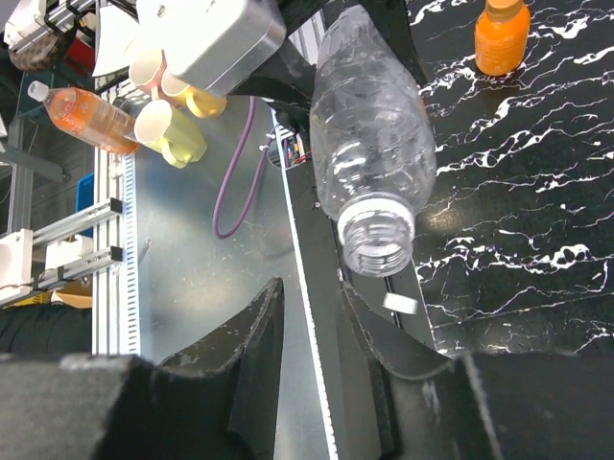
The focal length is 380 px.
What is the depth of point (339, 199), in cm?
16.5
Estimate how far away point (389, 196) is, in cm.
15.2
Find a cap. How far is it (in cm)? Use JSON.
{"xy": [36, 90], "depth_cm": 65.3}
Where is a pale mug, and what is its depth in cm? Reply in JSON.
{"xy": [163, 128], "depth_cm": 63.8}
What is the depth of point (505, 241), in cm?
48.3
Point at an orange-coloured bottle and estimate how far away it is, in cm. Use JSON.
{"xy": [502, 28], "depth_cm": 45.9}
